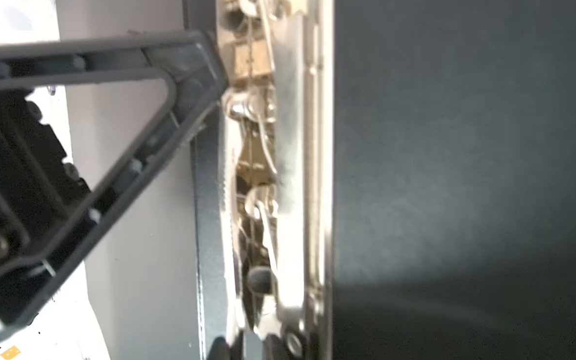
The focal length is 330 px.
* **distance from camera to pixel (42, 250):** 7.1 cm.
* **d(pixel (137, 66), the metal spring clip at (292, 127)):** 4.1 cm.
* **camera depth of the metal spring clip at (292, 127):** 7.9 cm.
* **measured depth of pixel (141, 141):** 8.0 cm.
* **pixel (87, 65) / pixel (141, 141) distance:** 2.0 cm.
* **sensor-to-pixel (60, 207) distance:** 8.5 cm.
